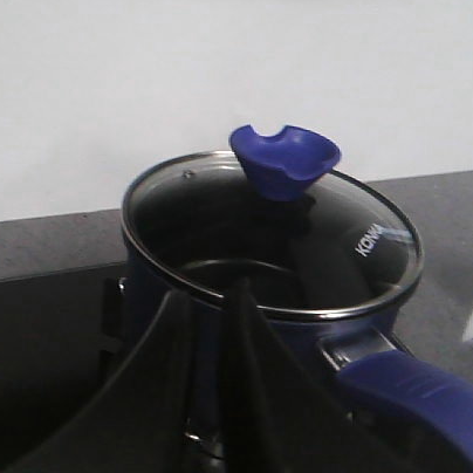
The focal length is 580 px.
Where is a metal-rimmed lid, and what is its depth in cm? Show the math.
Position in the image: (335, 253)
Edge pixels: (122, 211), (421, 265)
Span in pixels = sqrt((421 - 122)**2 + (265 - 211)**2) = 304 px
Real span ~ 16.0 cm
Distance from the camera = focal length * real span / span in pixels = 580 * 16.0 / 304 = 30.5 cm
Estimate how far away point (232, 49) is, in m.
0.569
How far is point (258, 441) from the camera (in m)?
0.064
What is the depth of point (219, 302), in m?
0.257
